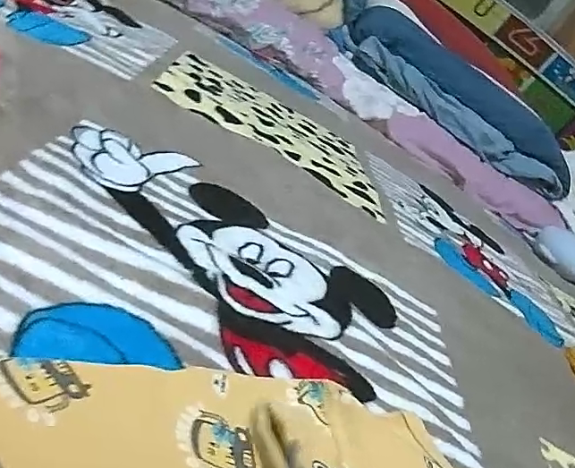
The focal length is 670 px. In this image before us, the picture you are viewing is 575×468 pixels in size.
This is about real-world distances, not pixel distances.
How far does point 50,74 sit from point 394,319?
31.7 centimetres

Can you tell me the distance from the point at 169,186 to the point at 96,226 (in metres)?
0.113

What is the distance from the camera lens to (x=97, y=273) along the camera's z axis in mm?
288

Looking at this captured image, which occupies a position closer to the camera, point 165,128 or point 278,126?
point 165,128

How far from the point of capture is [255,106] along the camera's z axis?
2.608 feet

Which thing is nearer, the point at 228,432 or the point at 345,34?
the point at 228,432

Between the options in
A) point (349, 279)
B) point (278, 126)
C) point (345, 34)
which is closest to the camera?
point (349, 279)

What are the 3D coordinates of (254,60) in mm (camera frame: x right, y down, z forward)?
(-55, -288, 1080)

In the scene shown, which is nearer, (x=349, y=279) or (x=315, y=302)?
(x=315, y=302)

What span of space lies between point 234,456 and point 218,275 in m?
0.136

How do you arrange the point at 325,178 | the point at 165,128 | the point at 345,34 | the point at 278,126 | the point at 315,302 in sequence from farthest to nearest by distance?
the point at 345,34
the point at 278,126
the point at 325,178
the point at 165,128
the point at 315,302

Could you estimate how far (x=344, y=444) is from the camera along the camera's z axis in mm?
268

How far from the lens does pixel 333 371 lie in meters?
0.326

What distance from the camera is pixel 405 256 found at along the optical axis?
58.5cm

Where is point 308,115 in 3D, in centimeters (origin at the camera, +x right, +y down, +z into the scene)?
(2.7, -16.4, 91.3)

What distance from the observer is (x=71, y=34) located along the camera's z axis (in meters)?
0.625

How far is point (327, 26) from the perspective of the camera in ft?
4.027

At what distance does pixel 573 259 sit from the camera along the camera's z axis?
109.8 cm

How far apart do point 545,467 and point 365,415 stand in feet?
0.562

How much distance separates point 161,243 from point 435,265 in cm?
34.6

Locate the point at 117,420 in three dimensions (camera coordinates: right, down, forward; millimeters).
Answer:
(-56, 59, 207)

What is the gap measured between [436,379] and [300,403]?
0.146m

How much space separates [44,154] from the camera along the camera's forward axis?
14.27 inches
